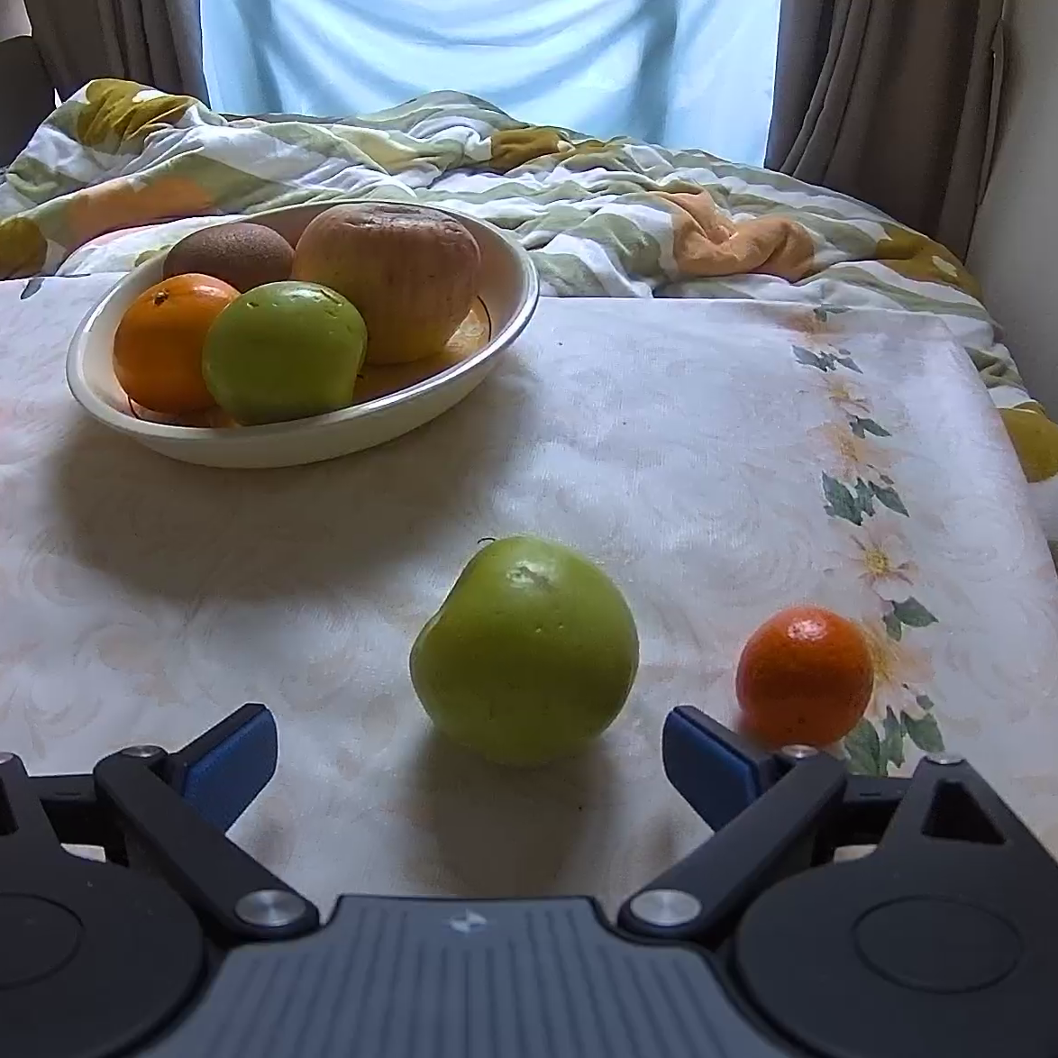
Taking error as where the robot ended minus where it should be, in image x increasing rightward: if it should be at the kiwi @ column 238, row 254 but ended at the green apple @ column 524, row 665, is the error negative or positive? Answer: positive
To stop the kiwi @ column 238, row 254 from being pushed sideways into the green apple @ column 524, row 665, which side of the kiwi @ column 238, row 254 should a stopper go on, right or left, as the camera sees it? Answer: right
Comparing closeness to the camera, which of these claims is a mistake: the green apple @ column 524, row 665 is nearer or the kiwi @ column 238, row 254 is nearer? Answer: the kiwi is nearer
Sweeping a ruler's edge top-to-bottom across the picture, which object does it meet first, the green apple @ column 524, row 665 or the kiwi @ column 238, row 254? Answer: the kiwi
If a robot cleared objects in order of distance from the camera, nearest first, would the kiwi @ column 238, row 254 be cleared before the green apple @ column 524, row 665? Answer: no
